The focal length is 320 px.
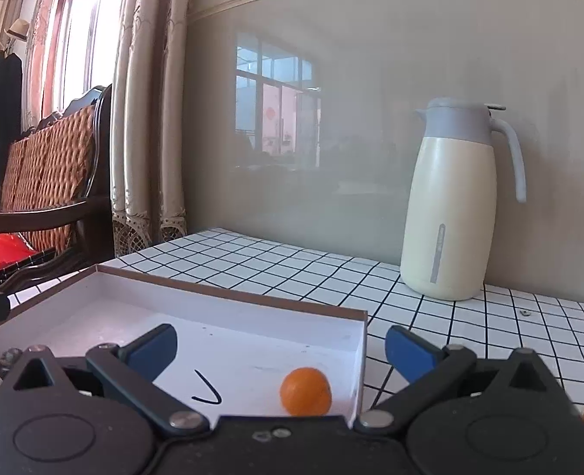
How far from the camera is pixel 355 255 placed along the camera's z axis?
58.2 centimetres

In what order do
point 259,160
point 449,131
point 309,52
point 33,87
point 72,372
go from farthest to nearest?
1. point 33,87
2. point 259,160
3. point 309,52
4. point 449,131
5. point 72,372

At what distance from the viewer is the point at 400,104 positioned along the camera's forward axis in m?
0.488

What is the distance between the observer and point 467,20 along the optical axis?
38.8 cm

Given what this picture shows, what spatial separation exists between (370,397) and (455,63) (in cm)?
49.8

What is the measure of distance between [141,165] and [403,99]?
1.827 feet

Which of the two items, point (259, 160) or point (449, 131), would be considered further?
point (259, 160)

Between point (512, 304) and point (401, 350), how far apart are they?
1.279 feet

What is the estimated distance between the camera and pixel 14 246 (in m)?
0.792

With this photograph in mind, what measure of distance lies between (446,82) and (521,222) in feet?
0.833

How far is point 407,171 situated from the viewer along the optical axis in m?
0.506

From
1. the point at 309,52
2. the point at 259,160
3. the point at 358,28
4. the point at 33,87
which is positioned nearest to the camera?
the point at 358,28

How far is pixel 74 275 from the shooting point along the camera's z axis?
31.9 centimetres

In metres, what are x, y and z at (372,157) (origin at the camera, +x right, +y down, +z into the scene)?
(0.138, -0.138, 0.533)

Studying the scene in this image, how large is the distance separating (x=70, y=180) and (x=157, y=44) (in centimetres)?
46.2

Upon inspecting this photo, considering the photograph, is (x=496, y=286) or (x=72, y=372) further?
(x=496, y=286)

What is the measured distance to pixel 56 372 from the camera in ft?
0.198

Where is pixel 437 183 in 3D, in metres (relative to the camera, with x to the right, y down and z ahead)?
(0.186, -0.071, 0.383)

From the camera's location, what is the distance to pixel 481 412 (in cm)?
5.2

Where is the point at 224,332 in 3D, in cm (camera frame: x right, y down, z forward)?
(-6.9, 9.6, 31.3)

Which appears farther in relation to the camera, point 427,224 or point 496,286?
point 496,286

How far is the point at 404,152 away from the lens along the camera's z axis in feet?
1.651

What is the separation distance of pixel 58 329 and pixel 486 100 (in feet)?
2.182
